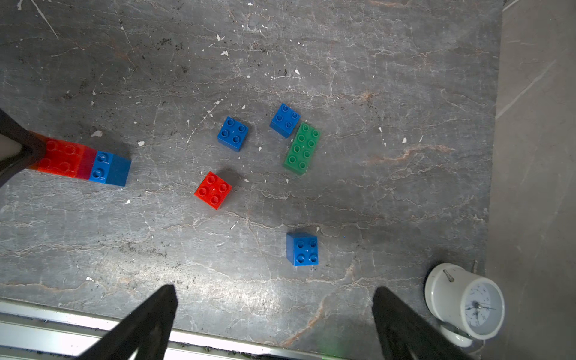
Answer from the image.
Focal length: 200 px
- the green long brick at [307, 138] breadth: 3.2 centimetres.
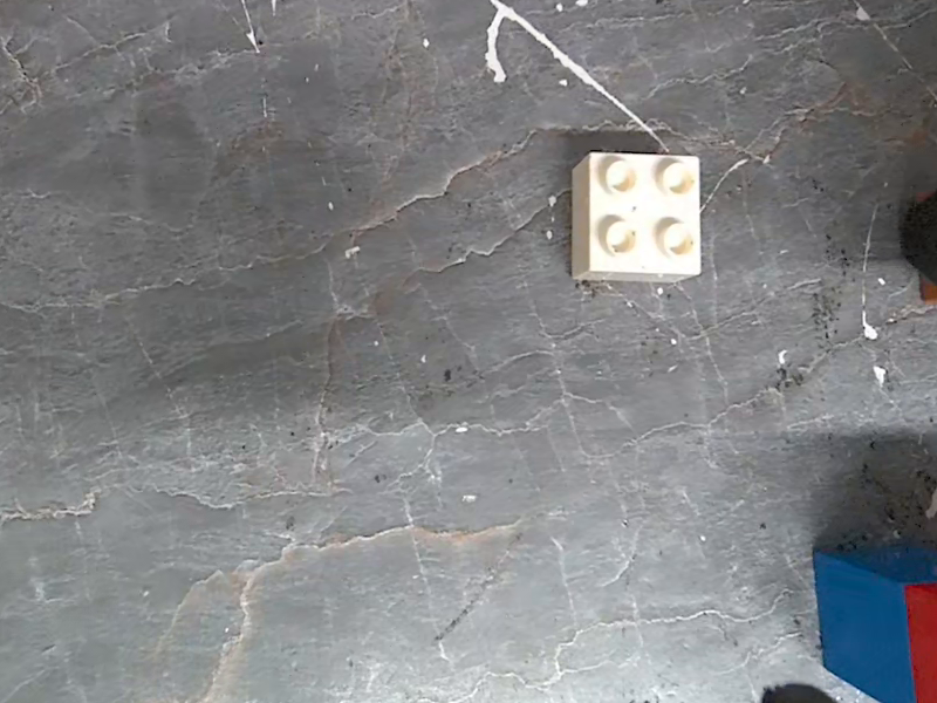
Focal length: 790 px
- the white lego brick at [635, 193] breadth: 3.5 centimetres.
